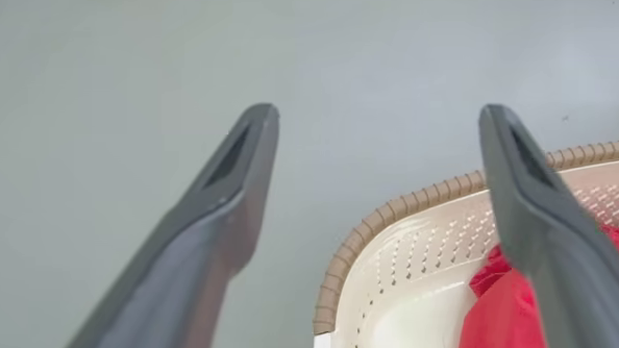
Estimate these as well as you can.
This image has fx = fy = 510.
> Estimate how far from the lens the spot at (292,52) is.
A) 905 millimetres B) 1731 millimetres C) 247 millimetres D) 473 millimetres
D)
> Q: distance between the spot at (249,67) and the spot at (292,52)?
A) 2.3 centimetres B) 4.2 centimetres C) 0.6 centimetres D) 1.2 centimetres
B)
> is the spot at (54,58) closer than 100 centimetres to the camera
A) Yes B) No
A)
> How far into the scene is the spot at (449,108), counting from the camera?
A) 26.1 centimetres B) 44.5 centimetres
B)
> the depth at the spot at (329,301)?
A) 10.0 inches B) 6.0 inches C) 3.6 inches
A)
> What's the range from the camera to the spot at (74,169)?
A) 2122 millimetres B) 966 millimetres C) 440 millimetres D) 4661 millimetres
C)
